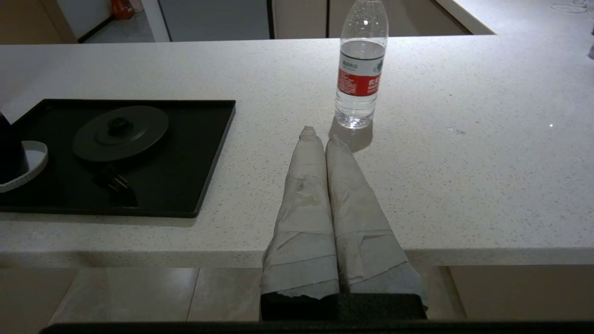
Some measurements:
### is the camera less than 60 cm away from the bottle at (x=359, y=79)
yes

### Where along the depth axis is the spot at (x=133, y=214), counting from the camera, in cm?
35.1

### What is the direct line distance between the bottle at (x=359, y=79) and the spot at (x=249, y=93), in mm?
223

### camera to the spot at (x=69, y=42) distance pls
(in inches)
87.8

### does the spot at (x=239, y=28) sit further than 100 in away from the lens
no

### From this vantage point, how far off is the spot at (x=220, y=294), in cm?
102.6

